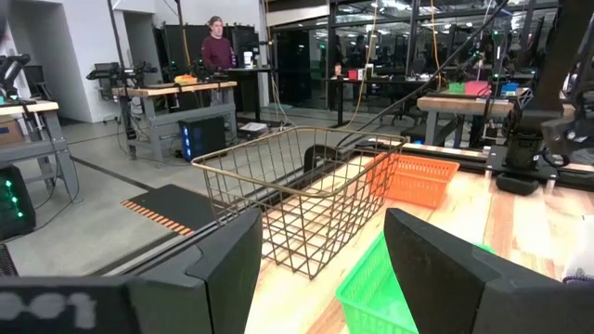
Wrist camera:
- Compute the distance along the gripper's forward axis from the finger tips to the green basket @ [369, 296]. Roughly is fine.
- around 6 in
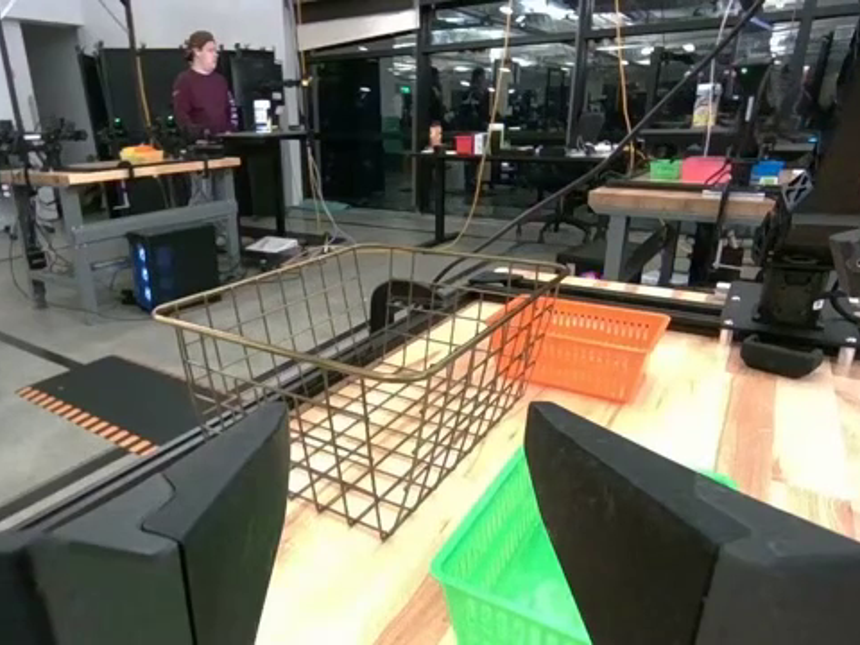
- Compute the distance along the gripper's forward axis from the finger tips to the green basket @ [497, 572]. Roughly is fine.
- around 6 in
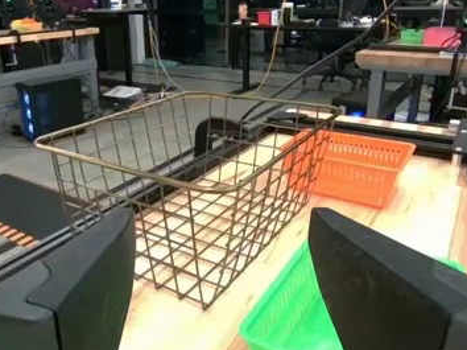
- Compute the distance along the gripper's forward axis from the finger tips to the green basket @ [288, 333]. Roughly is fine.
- around 6 in
